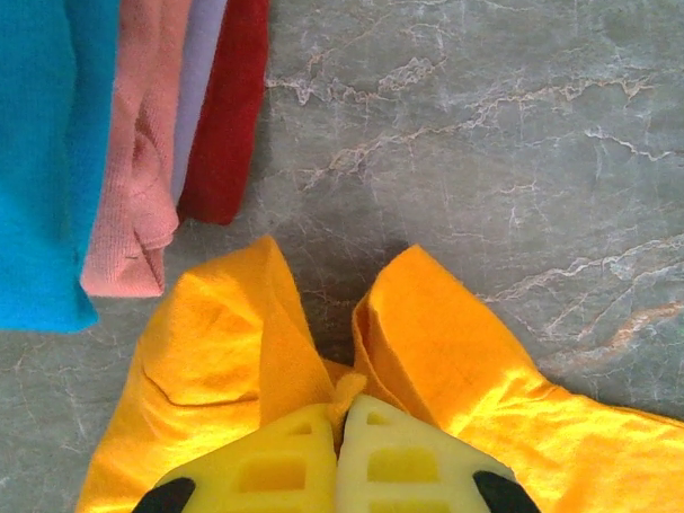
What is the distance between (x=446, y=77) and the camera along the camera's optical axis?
0.548ft

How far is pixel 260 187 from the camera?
6.74 inches

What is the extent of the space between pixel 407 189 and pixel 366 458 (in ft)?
0.40

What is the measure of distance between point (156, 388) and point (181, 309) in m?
0.04

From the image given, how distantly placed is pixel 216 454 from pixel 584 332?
16.4cm

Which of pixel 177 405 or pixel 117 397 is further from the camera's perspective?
pixel 117 397

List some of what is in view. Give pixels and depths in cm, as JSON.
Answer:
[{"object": "orange cloth", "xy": [210, 360], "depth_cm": 14.1}]

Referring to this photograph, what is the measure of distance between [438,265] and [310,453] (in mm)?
115

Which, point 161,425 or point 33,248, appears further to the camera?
point 161,425

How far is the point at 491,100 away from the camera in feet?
0.55

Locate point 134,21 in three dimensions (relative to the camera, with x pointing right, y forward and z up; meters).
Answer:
(-0.043, 0.091, 0.049)

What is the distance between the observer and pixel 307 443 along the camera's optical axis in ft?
0.23

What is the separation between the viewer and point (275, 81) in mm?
166

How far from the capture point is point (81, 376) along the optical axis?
0.592ft

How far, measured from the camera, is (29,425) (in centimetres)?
18.3

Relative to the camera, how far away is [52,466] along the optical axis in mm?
185

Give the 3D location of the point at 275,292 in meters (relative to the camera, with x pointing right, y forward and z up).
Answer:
(-0.017, 0.116, -0.009)

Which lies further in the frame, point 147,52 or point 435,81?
point 435,81
